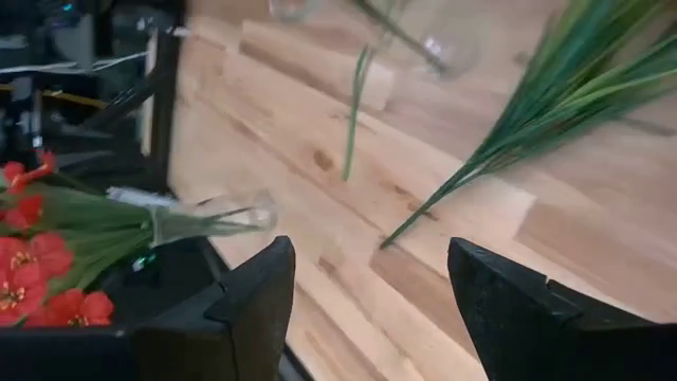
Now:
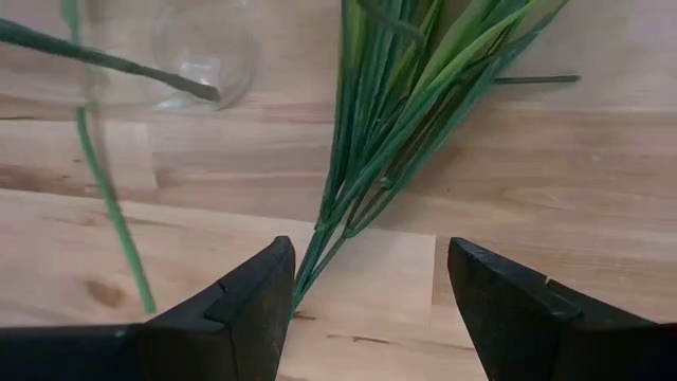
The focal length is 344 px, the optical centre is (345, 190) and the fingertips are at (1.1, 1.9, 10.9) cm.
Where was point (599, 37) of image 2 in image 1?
out of view
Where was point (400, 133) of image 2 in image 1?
[539, 126]
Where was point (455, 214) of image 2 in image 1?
[552, 188]
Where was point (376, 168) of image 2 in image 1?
[517, 141]
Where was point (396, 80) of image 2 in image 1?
[552, 96]
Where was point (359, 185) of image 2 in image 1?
[502, 147]
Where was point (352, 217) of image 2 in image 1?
[488, 165]
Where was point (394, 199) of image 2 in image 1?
[516, 163]
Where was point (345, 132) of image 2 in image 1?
[507, 116]
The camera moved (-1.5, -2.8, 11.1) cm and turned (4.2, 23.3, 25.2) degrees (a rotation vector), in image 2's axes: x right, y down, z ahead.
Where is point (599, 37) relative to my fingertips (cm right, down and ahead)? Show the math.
Same point in image 1: out of view, so can't triangulate
Depth by eye ≈ 10.5 cm
Right of the camera ≈ 7.9 cm
Down from the camera ≈ -4.7 cm
From the fingertips = (right, down, depth) - fingertips = (7.9, -4.7, 10.5) - (1.1, 1.9, 10.9) = (6.8, -6.6, -0.4) cm
If I closed now, would that point be between the fingertips? no
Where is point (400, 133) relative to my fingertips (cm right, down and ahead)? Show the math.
Same point in image 1: (539, 126)
Lens distortion: small
Corrected for the turn = (539, 126) rotated by (-4.2, -23.3, -25.2) degrees = (351, 118)
Shift in x = 351 - 400 = -49 px
Pixels from centre = 351 - 345 = 6 px
Depth = (focal length · move right - pixels from centre · move ahead) / shift = (344 · (-1.5) - 6 · 11.1) / (-49) = (-516 - 66.6) / (-49) = -582.6 / (-49) = 11.9 cm
Right of the camera = (x - centre x) · depth / focal length = (400 - 345) · 11.9 / 344 = 1.9 cm
Down from the camera = (y - centre y) · depth / focal length = (133 - 190) · 11.9 / 344 = -2.0 cm
From the fingertips = (right, down, depth) - fingertips = (1.9, -2.0, 11.9) - (1.1, 1.9, 10.9) = (0.8, -3.9, 1.0) cm
If I closed now, would that point be between the fingertips? no
